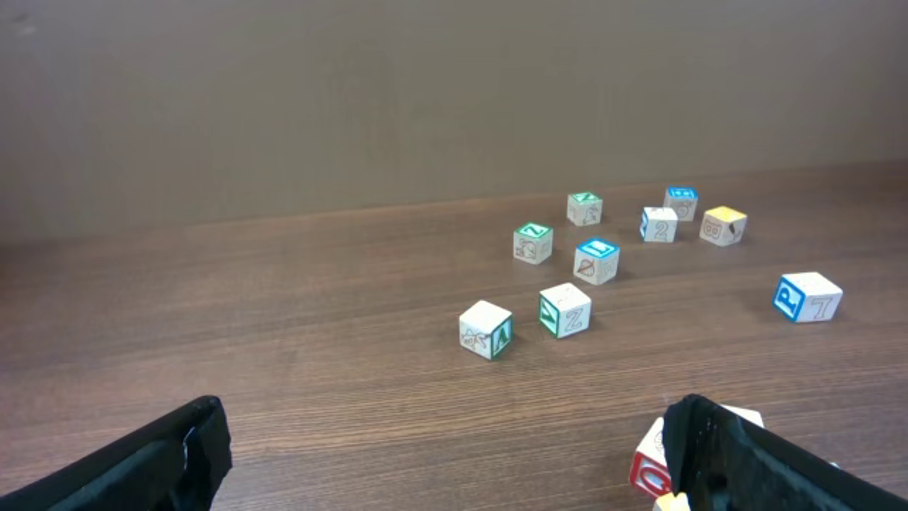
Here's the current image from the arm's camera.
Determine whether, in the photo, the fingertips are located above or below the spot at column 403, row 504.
Above.
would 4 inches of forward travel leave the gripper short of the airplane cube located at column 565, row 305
Yes.
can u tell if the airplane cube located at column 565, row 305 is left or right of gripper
right
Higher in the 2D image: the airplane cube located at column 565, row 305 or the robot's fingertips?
The airplane cube located at column 565, row 305.
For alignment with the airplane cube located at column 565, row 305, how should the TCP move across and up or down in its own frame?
Right by 3.3 inches and down by 4.7 inches.
